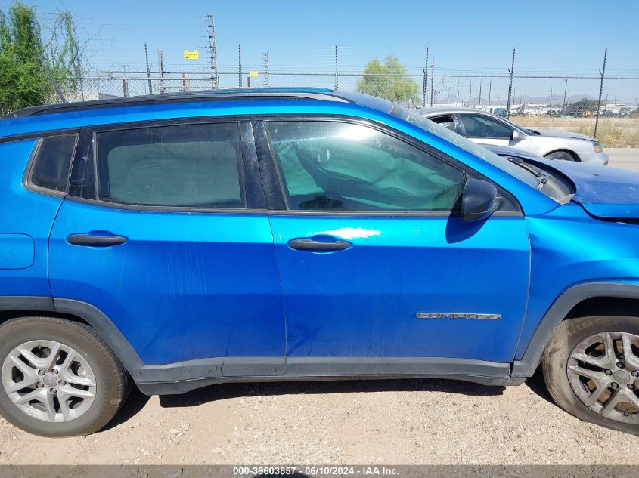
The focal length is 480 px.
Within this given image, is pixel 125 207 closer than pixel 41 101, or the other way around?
pixel 125 207

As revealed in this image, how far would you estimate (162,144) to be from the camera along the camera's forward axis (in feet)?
8.17

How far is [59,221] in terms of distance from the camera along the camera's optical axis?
2.40 meters

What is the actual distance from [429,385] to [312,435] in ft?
2.84

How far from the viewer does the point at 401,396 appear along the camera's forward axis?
2977mm

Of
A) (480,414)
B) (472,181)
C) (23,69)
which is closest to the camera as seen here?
(472,181)

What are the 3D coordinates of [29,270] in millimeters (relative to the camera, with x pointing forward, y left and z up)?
(2385, 1447, -158)

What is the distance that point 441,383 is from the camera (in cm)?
309

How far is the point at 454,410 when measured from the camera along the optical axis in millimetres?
2834

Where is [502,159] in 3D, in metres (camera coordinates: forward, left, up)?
(2.97, -1.14, 0.49)

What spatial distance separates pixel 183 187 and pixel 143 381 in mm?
1053

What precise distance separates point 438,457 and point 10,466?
2220 mm

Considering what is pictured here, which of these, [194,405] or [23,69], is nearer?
[194,405]

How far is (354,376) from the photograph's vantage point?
2.60 meters

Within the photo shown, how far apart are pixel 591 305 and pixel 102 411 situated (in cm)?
270

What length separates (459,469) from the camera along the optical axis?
2.39 metres

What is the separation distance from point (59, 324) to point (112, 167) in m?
0.86

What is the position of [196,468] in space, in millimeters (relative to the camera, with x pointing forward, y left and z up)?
(2449, 631, -1176)

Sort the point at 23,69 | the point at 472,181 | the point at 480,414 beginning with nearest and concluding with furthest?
the point at 472,181 < the point at 480,414 < the point at 23,69

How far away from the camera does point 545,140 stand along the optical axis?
875cm

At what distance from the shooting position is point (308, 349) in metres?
2.52

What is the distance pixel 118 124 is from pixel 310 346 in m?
1.53

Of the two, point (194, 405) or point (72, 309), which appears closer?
point (72, 309)
